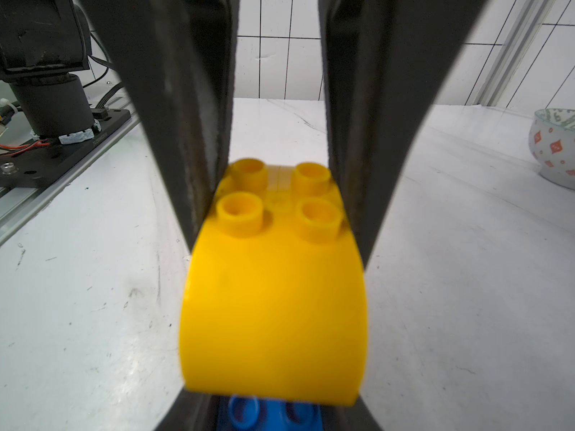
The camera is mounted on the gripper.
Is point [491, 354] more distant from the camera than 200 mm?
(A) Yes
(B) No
B

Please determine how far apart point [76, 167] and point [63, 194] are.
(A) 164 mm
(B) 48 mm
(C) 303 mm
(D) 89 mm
B

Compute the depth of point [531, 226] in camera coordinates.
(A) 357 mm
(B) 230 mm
B

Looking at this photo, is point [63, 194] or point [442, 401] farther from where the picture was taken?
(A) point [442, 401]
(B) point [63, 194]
B

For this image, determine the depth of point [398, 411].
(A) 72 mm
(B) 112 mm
B

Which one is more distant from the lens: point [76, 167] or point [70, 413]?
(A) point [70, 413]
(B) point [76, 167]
B

